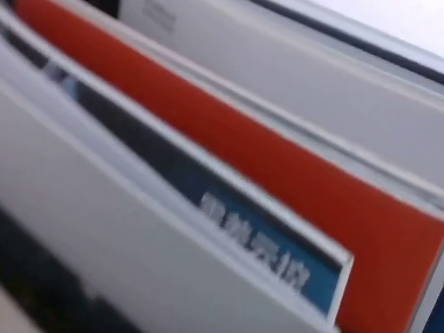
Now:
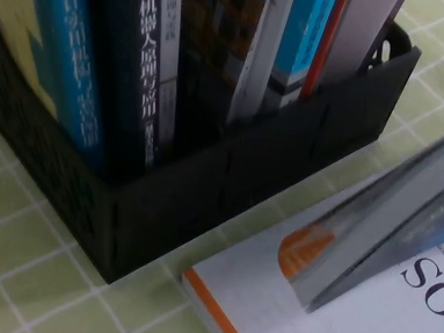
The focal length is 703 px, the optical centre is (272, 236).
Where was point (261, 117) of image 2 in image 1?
out of view
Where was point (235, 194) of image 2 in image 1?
out of view
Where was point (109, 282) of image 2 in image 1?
out of view
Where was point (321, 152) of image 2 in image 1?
out of view
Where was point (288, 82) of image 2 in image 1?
out of view
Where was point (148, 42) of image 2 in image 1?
out of view
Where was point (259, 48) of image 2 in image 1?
out of view
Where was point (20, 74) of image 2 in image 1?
out of view
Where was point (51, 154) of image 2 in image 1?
out of view
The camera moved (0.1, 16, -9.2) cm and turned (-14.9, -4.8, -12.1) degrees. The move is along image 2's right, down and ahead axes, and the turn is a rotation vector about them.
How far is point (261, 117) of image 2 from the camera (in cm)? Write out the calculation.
Same point in image 1: out of view, so can't triangulate
Depth: about 45.3 cm
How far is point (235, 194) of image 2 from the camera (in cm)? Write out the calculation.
Same point in image 1: out of view, so can't triangulate
Depth: about 49.3 cm
